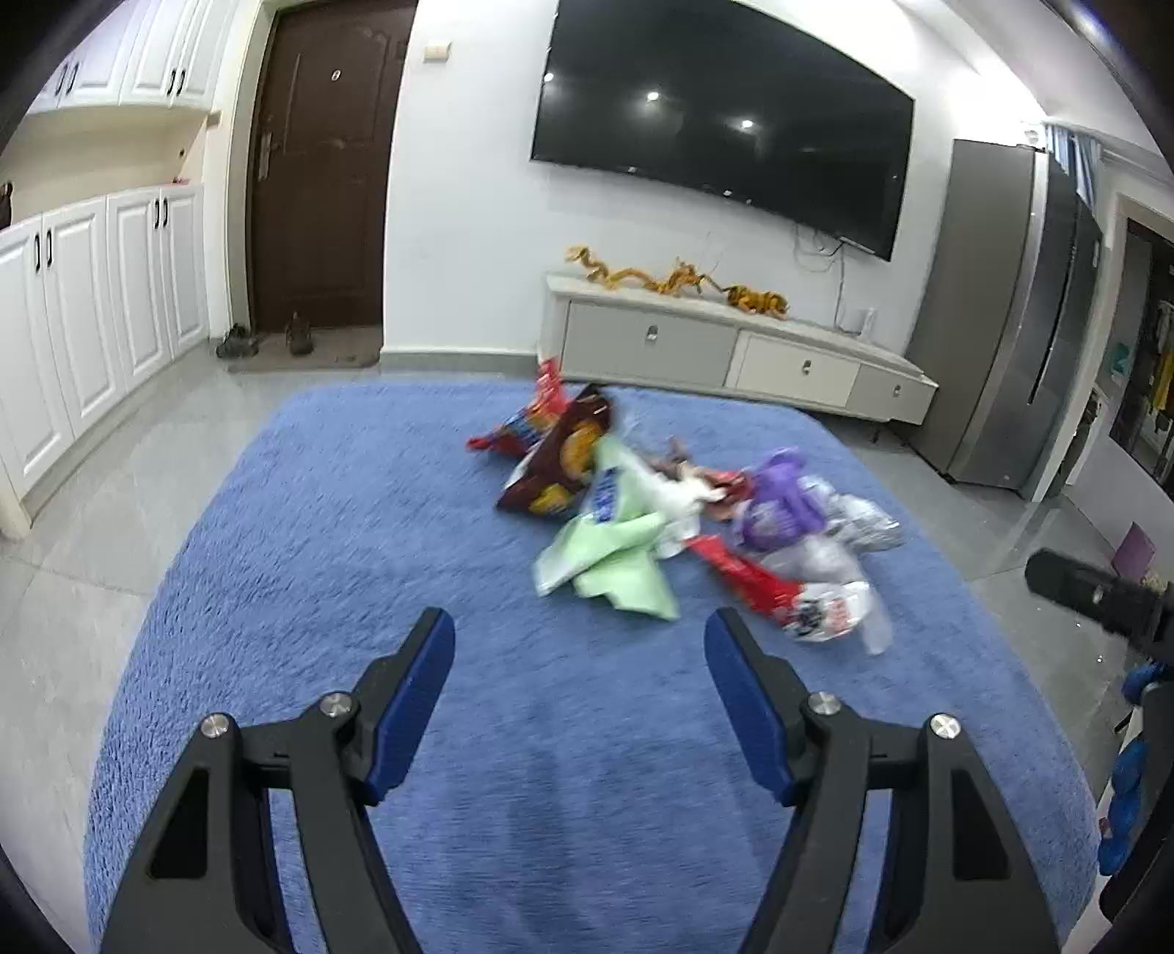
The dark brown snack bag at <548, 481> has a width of 3.5cm.
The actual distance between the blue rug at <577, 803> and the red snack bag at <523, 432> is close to 22.5cm.
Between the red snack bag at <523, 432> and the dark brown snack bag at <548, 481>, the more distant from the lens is the red snack bag.
